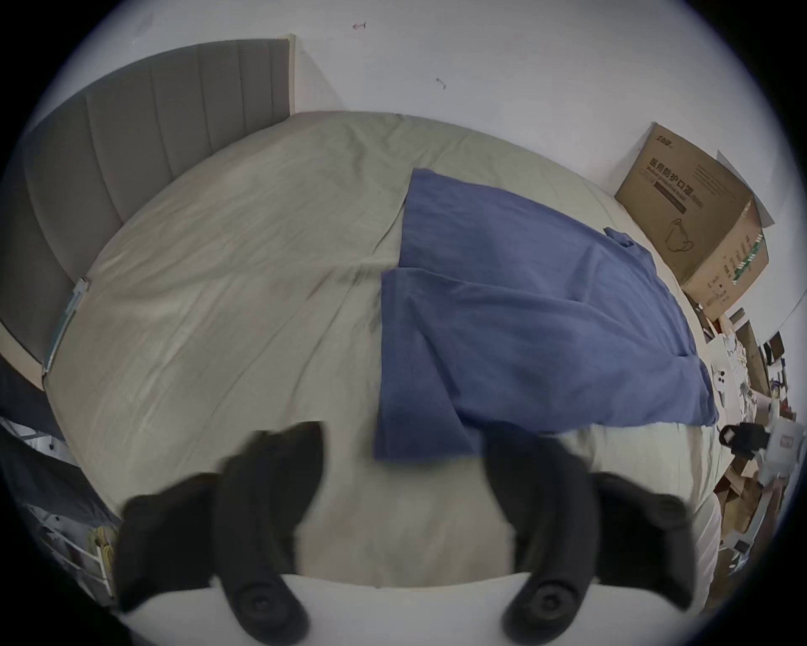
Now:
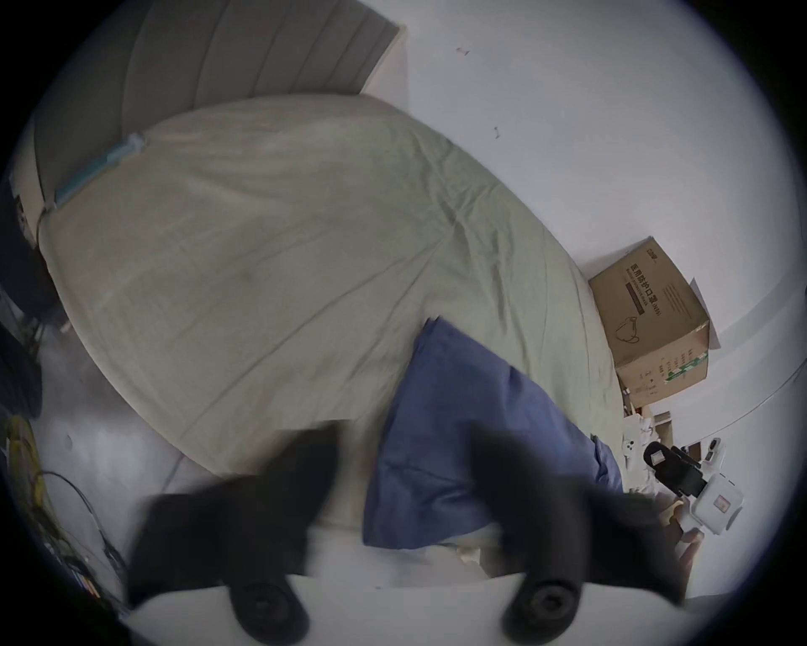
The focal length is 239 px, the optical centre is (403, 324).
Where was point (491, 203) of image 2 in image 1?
[462, 154]
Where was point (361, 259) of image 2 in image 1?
[262, 315]
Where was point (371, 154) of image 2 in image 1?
[289, 172]
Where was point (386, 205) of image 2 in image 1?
[301, 222]
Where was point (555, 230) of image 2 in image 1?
[555, 155]
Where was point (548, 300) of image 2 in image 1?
[575, 240]
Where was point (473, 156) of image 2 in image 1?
[431, 118]
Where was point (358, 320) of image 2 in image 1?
[259, 405]
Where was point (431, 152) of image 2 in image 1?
[371, 134]
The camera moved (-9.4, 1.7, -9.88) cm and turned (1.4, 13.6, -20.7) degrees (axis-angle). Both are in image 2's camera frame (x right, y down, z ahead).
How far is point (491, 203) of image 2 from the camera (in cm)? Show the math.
In image 1: (462, 154)
Lens distortion: too large to triangulate
Depth by eye ~ 58.3 cm
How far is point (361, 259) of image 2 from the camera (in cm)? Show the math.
In image 1: (262, 315)
Lens distortion: too large to triangulate
Depth by eye ~ 23.5 cm
